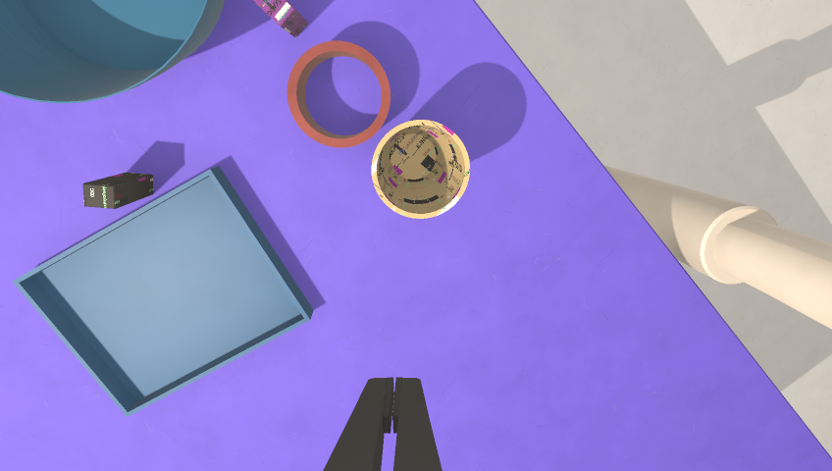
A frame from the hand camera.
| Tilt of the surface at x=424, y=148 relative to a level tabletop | 0° |
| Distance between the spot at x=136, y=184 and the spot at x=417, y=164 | 270 millimeters |
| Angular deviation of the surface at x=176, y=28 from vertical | 90° |
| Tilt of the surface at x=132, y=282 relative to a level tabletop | 0° |
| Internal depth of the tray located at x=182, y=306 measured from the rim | 21 millimeters |
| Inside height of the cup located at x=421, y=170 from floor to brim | 107 millimeters |
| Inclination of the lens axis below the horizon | 74° |
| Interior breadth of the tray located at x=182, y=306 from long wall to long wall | 173 millimeters |
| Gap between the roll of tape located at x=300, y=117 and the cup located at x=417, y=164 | 10 millimeters |
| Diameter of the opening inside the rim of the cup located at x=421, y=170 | 72 millimeters |
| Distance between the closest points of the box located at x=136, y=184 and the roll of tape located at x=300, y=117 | 163 millimeters |
